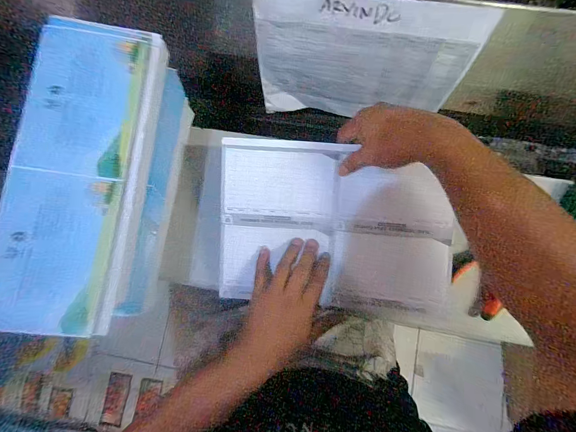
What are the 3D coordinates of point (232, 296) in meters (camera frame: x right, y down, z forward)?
(-0.079, 0.115, 0.403)

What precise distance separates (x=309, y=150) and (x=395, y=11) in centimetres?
19.2

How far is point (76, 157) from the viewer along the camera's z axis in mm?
286

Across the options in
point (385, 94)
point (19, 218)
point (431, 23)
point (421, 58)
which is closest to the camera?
point (19, 218)

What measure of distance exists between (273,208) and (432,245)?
0.712 ft

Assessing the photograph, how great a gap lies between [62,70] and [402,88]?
440 millimetres

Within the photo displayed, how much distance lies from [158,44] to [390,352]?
55.9 centimetres

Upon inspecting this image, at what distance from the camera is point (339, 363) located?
453 millimetres

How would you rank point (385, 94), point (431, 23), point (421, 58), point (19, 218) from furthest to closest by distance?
point (385, 94) > point (421, 58) > point (431, 23) > point (19, 218)

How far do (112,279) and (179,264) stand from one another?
0.206 metres

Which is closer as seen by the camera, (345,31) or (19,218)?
(19,218)

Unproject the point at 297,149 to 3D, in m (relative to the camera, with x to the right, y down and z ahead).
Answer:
(0.013, -0.088, 0.376)

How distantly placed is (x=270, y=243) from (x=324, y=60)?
0.286m

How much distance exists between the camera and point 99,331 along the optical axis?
0.279 metres

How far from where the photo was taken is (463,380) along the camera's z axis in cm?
96.8

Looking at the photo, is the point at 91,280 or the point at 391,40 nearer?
the point at 91,280

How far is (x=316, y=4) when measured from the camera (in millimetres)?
349

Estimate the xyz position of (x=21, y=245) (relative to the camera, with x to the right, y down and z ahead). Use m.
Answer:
(-0.257, 0.029, 0.274)

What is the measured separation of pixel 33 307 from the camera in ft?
0.866

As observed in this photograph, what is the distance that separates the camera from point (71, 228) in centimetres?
28.1

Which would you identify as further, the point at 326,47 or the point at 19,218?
the point at 326,47

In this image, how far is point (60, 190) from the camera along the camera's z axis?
28.0 cm

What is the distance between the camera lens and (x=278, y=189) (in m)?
0.387
